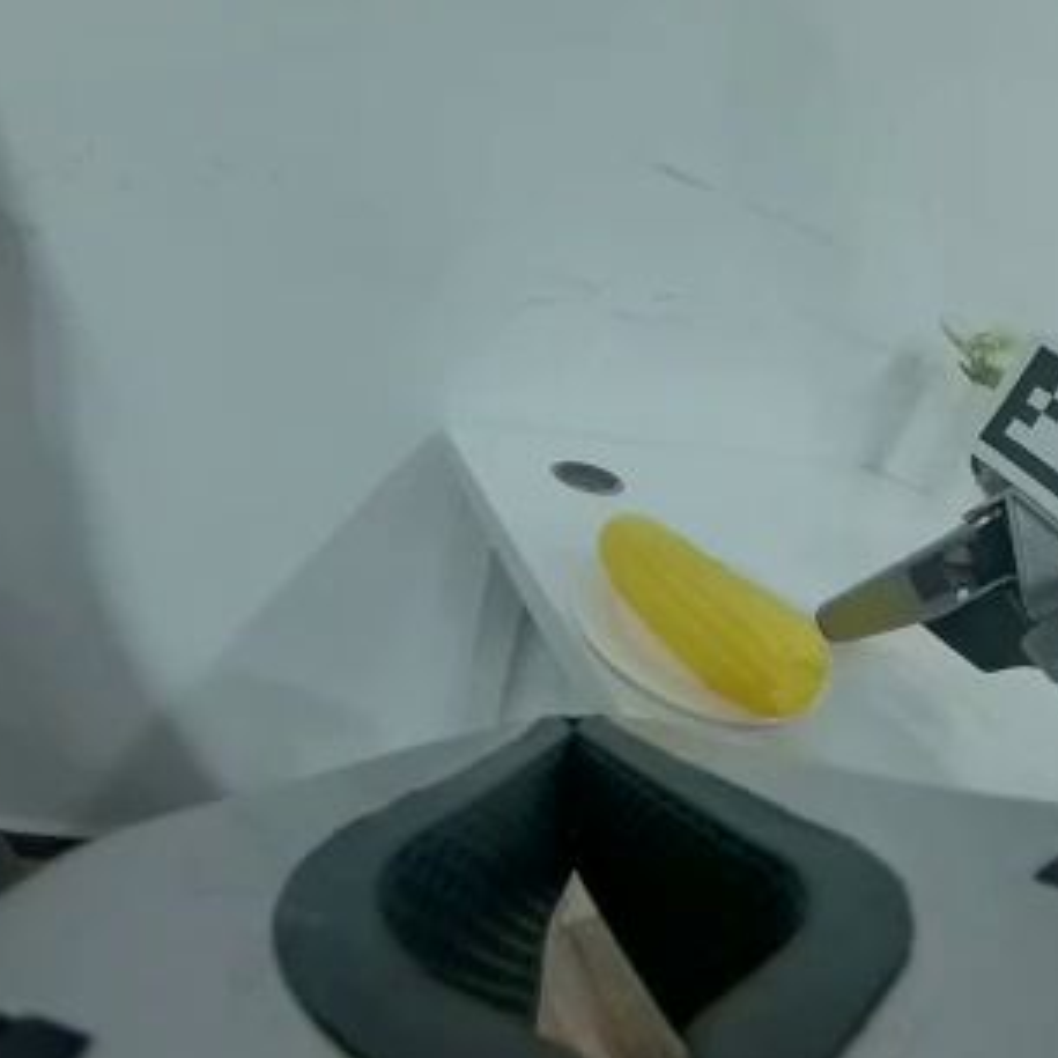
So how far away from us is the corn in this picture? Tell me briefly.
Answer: 24 cm, roughly.
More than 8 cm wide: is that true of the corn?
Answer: no
